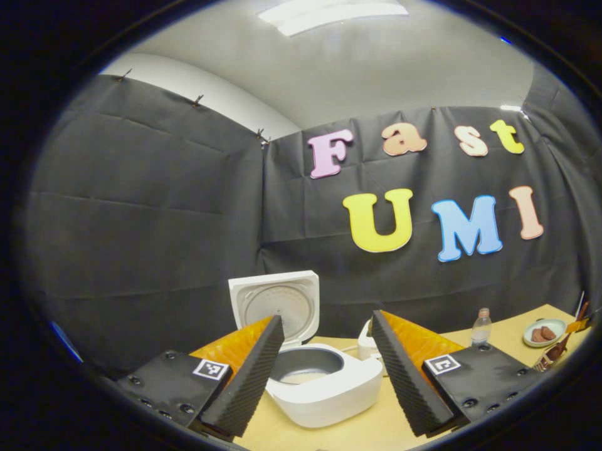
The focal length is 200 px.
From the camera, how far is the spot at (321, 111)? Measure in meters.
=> From the lens, the spot at (321, 111) is about 2.821 meters away.
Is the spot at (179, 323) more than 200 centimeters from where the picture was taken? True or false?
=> False.
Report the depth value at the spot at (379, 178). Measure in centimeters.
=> The depth of the spot at (379, 178) is 94.3 centimeters.
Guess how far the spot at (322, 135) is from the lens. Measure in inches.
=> The depth of the spot at (322, 135) is 47.0 inches.
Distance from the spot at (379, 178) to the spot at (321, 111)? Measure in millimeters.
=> From the spot at (321, 111) to the spot at (379, 178) it is 2655 millimeters.
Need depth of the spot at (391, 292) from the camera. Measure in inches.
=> The distance from the camera to the spot at (391, 292) is 32.4 inches.
